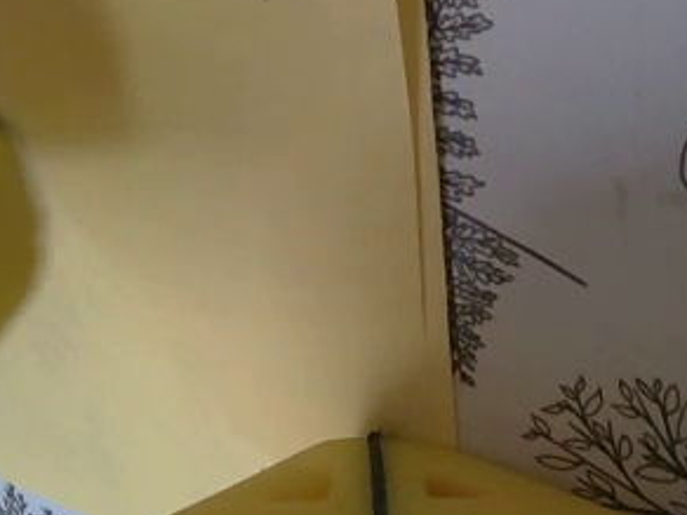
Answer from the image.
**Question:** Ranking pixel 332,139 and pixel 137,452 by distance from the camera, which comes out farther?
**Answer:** pixel 137,452

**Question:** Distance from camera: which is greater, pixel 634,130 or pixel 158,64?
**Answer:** pixel 158,64

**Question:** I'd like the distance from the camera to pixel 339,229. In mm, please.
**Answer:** 88

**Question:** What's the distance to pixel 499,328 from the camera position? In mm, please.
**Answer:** 83

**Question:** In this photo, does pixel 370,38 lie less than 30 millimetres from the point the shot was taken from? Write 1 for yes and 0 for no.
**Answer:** 0

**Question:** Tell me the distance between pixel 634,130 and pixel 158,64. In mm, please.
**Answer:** 49

